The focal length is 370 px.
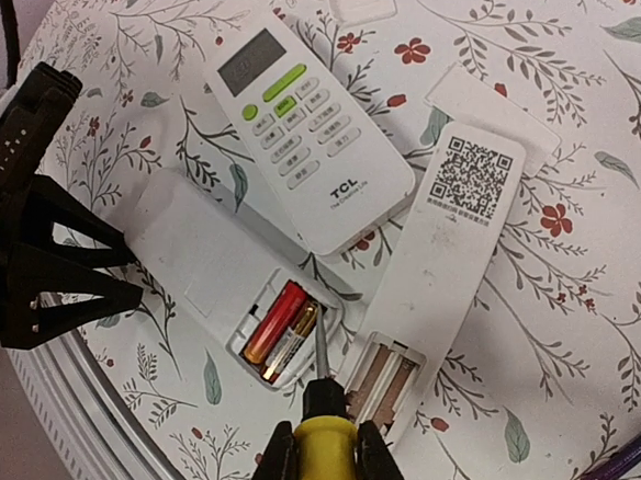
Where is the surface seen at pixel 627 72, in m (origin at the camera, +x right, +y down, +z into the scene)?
(0.144, -0.080, 0.123)

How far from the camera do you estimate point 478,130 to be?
0.131 metres

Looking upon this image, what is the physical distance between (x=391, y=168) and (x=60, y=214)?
7.01 inches

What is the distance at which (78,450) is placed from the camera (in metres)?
0.237

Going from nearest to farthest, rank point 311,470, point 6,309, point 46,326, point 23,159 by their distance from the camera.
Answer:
point 311,470 < point 23,159 < point 6,309 < point 46,326

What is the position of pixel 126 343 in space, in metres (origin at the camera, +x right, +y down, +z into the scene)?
(-0.129, 0.069, 0.220)

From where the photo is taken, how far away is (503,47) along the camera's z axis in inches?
5.85

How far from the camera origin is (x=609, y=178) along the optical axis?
4.95 inches

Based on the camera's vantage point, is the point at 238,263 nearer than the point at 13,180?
No

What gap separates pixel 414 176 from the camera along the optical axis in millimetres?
145

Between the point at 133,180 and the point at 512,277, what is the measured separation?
23.3 centimetres

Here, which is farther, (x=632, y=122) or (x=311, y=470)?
(x=632, y=122)

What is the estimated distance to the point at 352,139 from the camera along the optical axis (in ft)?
0.512

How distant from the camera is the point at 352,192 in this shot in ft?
0.506

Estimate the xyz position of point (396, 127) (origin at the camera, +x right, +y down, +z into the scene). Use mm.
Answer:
(35, -52, 166)

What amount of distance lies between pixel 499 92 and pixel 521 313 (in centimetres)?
9.8

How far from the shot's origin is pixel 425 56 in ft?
0.536

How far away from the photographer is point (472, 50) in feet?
0.507

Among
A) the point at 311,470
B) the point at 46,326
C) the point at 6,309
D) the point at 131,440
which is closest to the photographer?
the point at 311,470

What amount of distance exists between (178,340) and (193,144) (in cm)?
11.7

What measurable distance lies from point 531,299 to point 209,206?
15.9 cm

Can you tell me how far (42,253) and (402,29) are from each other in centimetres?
21.1

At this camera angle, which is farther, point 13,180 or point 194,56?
point 194,56
